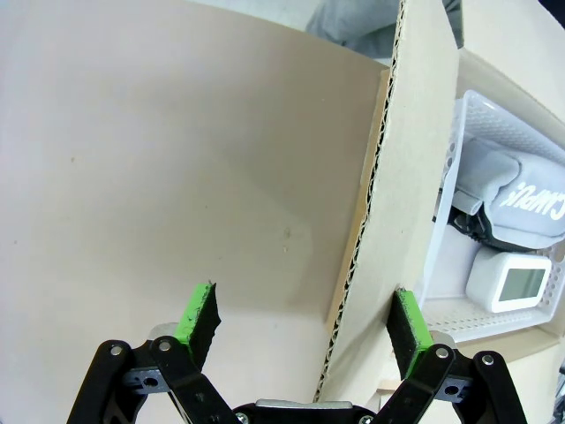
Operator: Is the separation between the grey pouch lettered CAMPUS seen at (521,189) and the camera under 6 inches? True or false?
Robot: false
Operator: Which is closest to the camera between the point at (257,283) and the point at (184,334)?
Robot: Closer: the point at (184,334)
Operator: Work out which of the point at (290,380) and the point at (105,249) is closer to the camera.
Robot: Closer: the point at (105,249)
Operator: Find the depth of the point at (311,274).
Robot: The point at (311,274) sits about 11.5 inches away.
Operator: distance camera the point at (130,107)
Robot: Depth: 8.8 inches.
